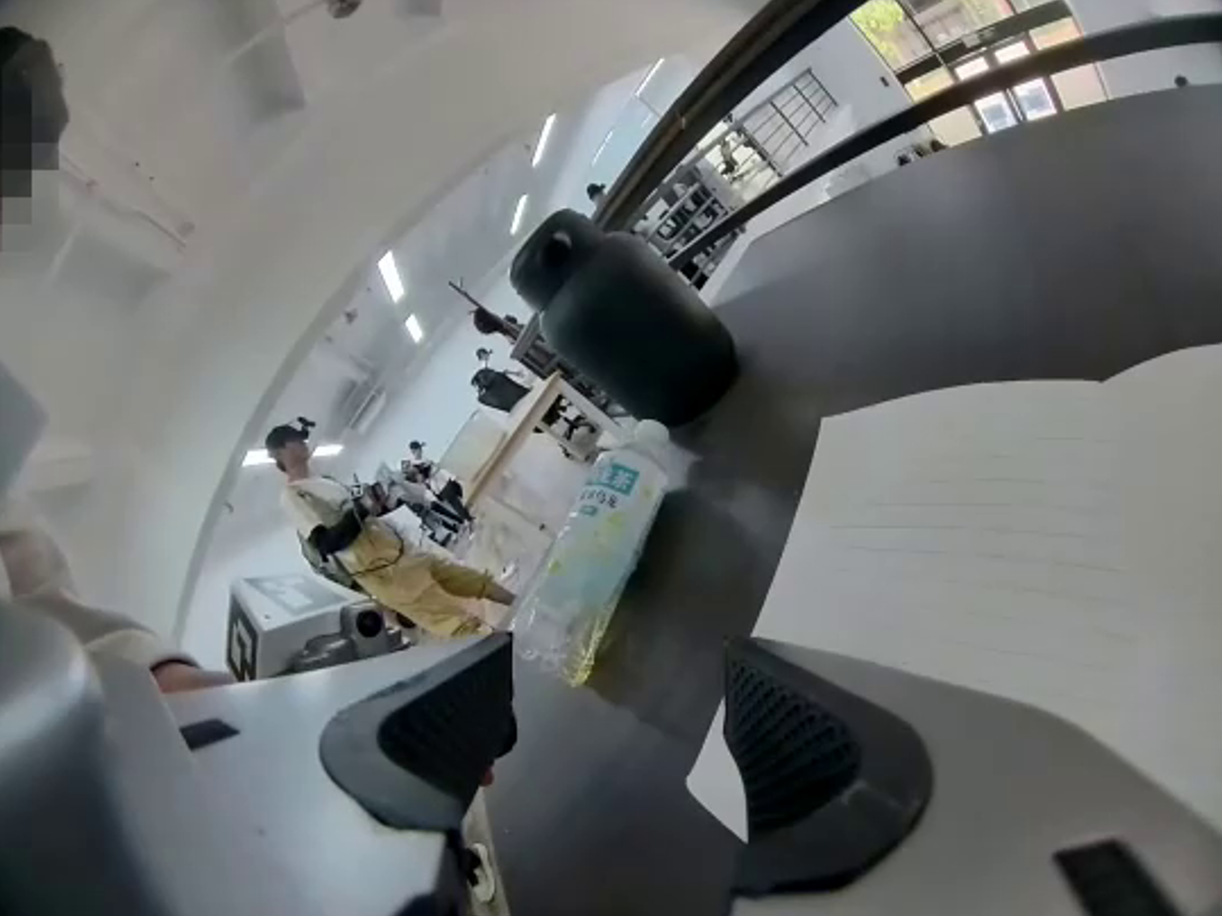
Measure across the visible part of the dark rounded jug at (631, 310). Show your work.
Physical size ≈ 12.7 cm
Edge pixels: (574, 368), (672, 270)
Size in the image = √((672 - 574)² + (368 - 270)²) = 139 px
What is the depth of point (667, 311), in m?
0.281
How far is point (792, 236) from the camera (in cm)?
39.3
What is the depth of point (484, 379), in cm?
290.5
